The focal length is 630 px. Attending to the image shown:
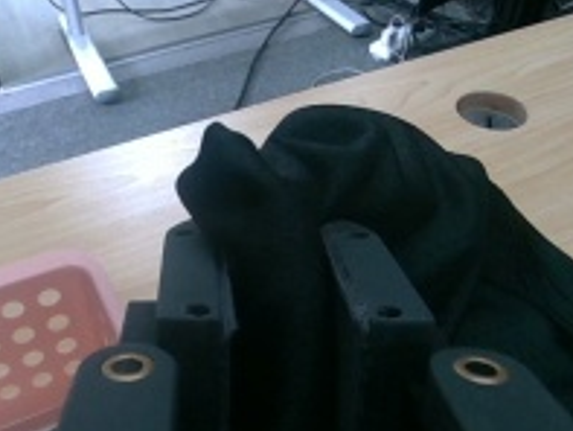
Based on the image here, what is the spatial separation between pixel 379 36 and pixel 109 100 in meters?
0.794

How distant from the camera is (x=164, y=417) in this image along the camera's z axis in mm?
60

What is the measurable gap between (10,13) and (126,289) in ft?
6.480

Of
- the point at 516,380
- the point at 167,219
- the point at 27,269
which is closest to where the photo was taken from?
the point at 516,380

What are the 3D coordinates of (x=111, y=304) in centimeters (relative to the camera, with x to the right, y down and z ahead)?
(-6.6, 3.3, 23.0)

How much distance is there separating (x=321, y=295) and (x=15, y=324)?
0.200m

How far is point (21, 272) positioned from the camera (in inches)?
9.54

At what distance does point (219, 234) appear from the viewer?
93 millimetres

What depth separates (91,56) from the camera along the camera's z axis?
1.743m

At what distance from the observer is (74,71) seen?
1724 millimetres

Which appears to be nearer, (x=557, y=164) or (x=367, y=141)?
(x=367, y=141)

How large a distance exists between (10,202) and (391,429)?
0.373 metres

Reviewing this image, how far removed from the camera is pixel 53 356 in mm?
267

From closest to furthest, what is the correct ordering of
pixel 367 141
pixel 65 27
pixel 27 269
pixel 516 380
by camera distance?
1. pixel 516 380
2. pixel 367 141
3. pixel 27 269
4. pixel 65 27

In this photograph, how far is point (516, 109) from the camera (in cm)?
48.6

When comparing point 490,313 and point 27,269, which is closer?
point 490,313

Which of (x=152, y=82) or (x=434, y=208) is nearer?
(x=434, y=208)

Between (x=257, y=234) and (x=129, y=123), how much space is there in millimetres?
1552

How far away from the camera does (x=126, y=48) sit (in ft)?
6.067

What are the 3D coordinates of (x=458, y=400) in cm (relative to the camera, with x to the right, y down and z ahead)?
(1.7, 1.9, 6.5)

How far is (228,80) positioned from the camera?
1.718 meters

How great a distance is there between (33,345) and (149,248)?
0.117 m

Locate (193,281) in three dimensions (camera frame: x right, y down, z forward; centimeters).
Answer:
(-1.3, 0.9, 8.3)
